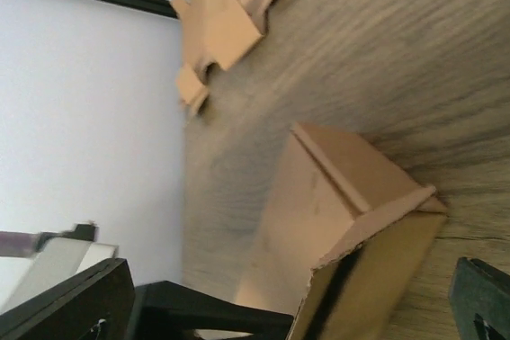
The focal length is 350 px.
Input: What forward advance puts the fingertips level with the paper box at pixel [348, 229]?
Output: 0.059 meters.
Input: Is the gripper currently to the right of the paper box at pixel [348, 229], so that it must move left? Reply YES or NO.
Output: NO.
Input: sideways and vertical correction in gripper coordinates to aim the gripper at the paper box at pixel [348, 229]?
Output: Right 0.026 meters, down 0.028 meters.
